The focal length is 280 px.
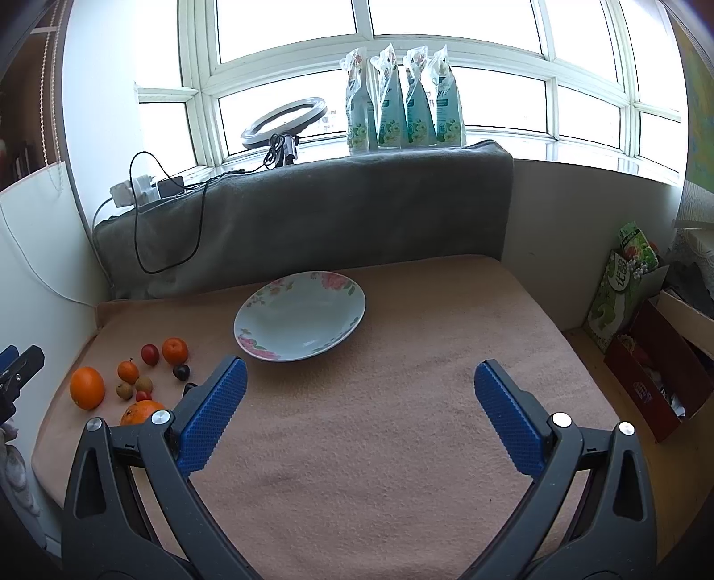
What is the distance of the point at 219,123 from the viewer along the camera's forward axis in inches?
37.02

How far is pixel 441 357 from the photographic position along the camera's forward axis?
291 millimetres

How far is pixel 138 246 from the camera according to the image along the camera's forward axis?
0.386 metres

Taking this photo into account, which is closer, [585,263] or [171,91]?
[585,263]

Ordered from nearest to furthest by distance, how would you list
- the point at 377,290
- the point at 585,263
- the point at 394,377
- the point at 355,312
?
the point at 394,377 < the point at 355,312 < the point at 377,290 < the point at 585,263

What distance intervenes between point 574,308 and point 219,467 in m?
0.785

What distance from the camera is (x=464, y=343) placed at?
0.303 m

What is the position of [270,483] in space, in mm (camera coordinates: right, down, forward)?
(-78, 179, 185)

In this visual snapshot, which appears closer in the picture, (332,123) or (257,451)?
(257,451)

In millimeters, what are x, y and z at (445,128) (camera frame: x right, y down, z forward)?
(180, -318, 488)

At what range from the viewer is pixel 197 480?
0.591 feet

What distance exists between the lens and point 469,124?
1.008 meters

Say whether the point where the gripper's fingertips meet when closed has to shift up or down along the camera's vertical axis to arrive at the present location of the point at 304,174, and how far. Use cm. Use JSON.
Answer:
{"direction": "up", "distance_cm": 18.8}

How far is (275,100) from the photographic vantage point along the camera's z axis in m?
0.933

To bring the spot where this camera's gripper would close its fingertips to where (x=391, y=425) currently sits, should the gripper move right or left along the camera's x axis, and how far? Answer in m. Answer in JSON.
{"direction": "right", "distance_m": 0.029}

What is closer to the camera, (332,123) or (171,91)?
(171,91)

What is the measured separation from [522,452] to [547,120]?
4.942 ft

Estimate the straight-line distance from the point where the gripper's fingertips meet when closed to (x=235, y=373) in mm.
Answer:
60

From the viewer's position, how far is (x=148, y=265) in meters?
0.413

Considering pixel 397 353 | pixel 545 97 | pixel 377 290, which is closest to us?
pixel 397 353

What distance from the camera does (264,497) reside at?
174 mm

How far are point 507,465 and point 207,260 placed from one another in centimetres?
48.1

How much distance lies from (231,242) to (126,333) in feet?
1.006

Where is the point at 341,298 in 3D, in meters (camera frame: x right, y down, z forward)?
(-0.024, 0.023, 0.383)

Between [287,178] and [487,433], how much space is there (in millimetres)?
394

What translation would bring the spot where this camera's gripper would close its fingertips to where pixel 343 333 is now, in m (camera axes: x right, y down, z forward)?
(-0.019, 0.023, 0.184)

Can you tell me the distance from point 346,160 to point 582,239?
1.661ft
